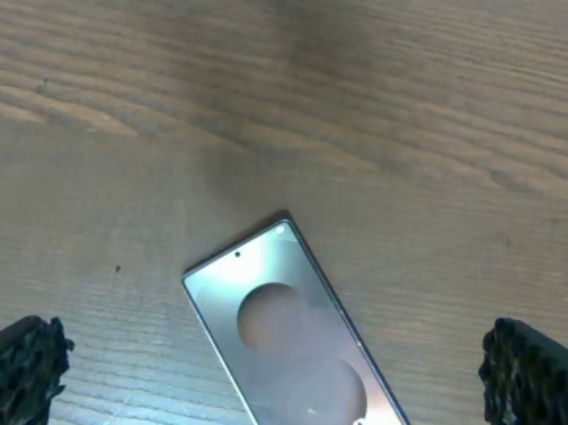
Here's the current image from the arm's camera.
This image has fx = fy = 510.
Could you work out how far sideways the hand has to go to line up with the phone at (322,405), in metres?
Roughly 0.029 metres right for the phone at (322,405).

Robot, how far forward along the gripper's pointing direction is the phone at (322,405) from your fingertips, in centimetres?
About 14.4 centimetres, forward only.

